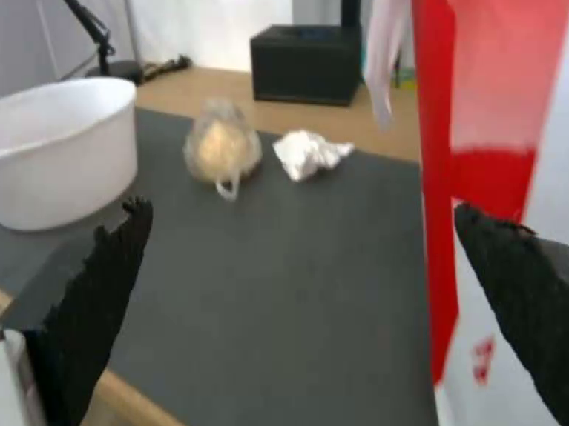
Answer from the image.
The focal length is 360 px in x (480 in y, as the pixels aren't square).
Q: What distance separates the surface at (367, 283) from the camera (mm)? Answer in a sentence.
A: The distance between the lens and the surface at (367, 283) is 354 millimeters.
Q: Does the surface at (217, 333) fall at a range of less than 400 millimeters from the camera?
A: Yes.
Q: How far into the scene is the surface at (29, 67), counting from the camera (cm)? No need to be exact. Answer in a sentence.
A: Along the camera's viewing axis, the surface at (29, 67) is 116 centimeters out.
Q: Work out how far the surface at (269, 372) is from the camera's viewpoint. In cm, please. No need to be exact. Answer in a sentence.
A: Relative to the camera, the surface at (269, 372) sits at a depth of 29 centimeters.
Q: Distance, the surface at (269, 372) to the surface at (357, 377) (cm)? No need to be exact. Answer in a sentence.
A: The straight-line distance between the surface at (269, 372) and the surface at (357, 377) is 7 centimeters.
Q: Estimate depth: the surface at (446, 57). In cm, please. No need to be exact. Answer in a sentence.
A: Along the camera's viewing axis, the surface at (446, 57) is 18 centimeters out.
